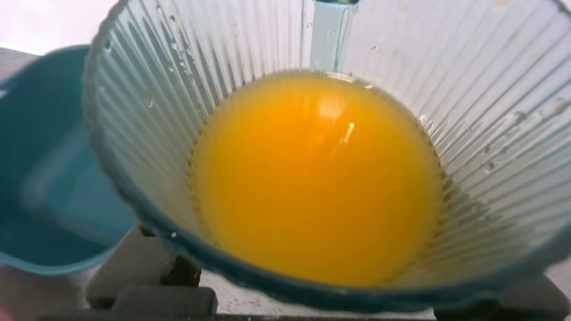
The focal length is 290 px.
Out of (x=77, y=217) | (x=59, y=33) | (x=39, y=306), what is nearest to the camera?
(x=39, y=306)

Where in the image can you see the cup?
(143,116)

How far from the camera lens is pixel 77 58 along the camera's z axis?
1.020 ft

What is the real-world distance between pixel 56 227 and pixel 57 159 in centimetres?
8.6

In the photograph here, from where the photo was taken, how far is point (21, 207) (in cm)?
28.7

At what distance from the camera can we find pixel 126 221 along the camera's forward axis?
0.982 feet

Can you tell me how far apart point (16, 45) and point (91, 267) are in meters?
0.402

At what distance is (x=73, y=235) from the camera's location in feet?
0.928

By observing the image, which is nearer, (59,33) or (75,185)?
(75,185)

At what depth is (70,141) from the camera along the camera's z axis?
1.099ft

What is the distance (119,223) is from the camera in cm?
29.9

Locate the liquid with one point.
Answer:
(317, 178)

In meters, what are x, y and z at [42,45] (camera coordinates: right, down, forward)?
(-0.335, -0.165, 0.399)

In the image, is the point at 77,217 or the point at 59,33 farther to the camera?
the point at 59,33

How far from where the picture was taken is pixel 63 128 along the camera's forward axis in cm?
33.0

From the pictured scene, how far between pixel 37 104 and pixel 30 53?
0.182 metres

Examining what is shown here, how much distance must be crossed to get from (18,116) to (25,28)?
17.2 cm

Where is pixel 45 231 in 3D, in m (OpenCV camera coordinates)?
(-0.226, 0.064, 0.271)

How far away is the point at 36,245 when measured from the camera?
23.5 centimetres

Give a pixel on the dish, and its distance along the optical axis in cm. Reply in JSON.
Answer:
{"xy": [53, 196], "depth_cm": 31.0}
